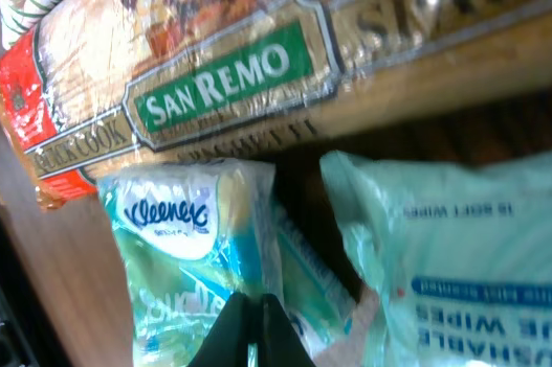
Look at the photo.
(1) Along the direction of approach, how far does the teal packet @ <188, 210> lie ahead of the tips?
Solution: Roughly 0.5 in ahead of the tips.
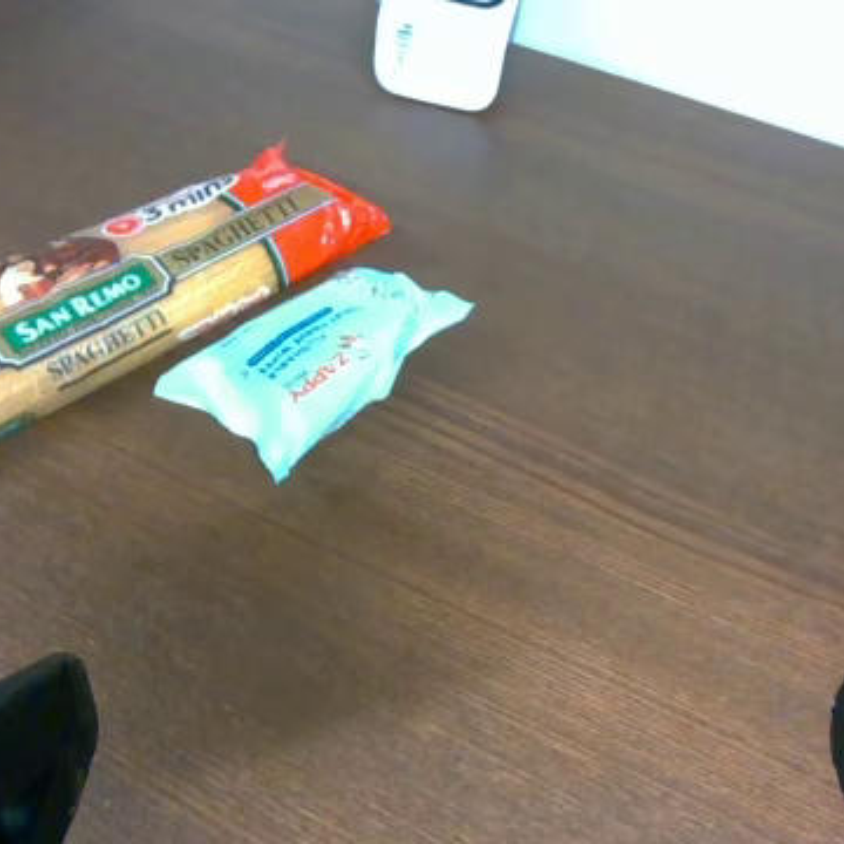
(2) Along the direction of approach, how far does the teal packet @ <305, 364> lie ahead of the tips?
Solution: Roughly 9.2 in ahead of the tips.
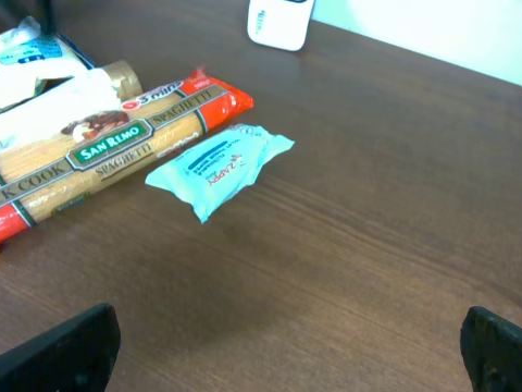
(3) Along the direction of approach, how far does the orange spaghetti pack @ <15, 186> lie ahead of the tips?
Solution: Roughly 7.6 in ahead of the tips.
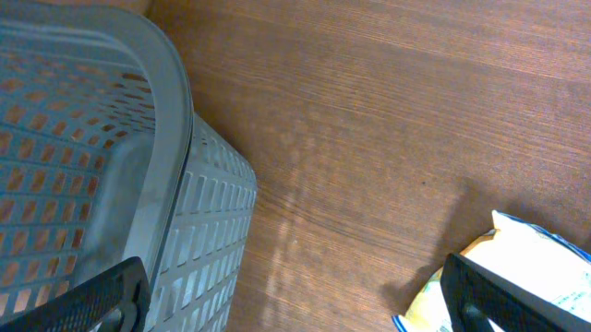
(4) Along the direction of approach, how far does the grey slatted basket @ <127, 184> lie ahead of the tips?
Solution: Roughly 11.9 in ahead of the tips.
